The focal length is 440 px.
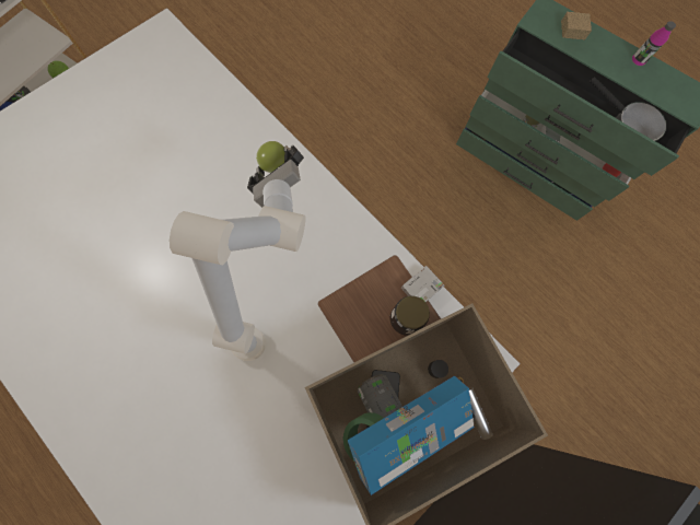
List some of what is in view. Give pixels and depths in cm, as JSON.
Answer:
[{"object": "cylinder", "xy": [438, 369], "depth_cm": 108.1}, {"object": "box", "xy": [422, 284], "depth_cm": 115.4}, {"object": "jar", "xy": [409, 315], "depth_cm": 104.8}]

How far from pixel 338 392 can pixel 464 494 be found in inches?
37.68

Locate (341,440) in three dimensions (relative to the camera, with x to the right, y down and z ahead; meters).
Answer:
(-0.020, 0.432, 1.060)

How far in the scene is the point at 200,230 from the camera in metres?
0.605

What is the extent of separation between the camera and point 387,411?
0.952 meters

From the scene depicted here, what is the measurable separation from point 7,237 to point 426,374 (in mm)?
1174

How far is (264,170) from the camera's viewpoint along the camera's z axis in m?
0.927

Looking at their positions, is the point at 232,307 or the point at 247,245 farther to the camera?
the point at 232,307

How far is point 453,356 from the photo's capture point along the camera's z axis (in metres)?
1.129

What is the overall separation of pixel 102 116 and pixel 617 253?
2.337m

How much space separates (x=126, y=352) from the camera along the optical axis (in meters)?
1.102

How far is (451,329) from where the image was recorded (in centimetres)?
114.2

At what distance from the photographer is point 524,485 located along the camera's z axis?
140.2 centimetres

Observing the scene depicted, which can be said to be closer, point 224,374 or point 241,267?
point 224,374

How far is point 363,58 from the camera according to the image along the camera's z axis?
2.510 meters

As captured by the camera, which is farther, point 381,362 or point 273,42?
point 273,42

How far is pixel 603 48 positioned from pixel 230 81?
4.612 ft

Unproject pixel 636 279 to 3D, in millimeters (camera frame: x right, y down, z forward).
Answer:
(1442, 85, 2195)
